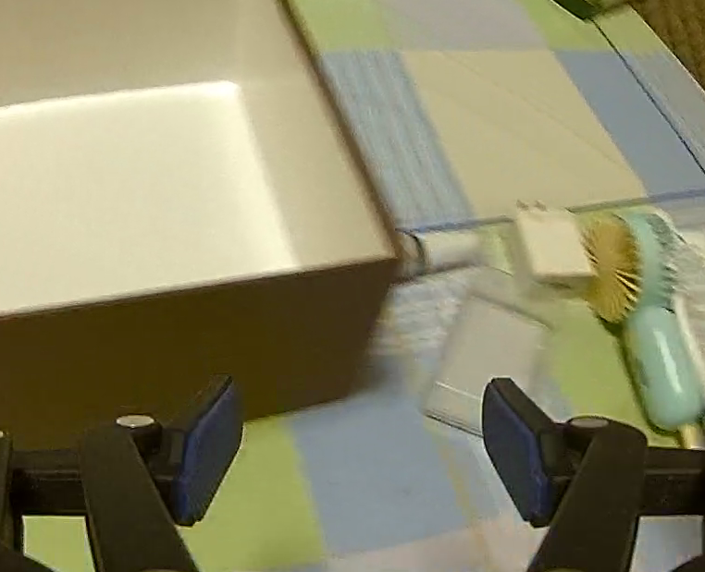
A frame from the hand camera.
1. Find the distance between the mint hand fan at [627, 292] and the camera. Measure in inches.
approx. 14.4 in
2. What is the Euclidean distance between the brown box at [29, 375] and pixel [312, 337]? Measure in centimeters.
approx. 11.1 cm
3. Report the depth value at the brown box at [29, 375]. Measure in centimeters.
approx. 22.9 cm
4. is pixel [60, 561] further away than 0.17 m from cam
yes
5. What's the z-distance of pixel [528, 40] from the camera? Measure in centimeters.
approx. 56.6 cm
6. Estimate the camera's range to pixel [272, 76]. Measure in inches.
approx. 14.7 in
